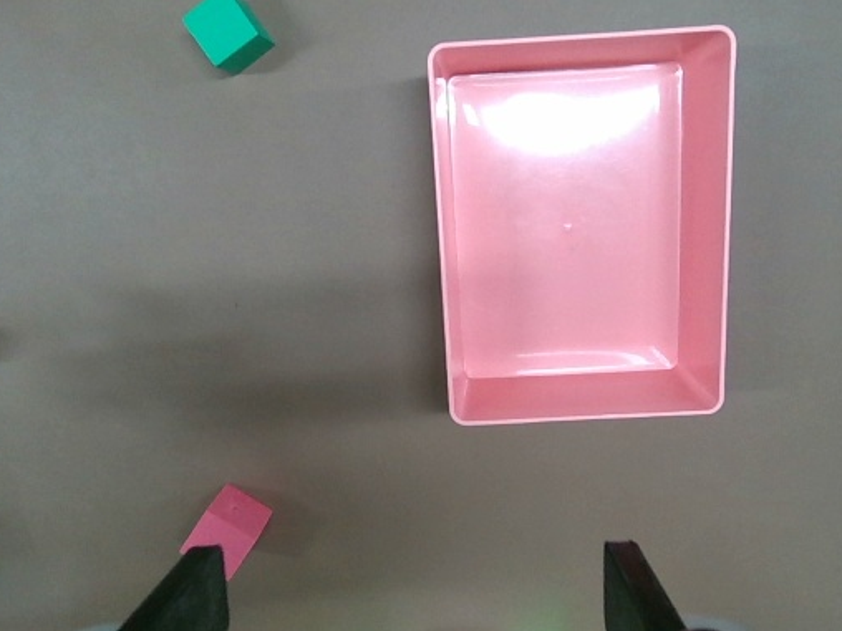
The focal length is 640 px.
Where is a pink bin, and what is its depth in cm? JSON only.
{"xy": [580, 146], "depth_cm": 61.0}
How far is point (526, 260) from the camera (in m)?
0.637
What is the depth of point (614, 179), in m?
0.616
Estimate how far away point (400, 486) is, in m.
0.698
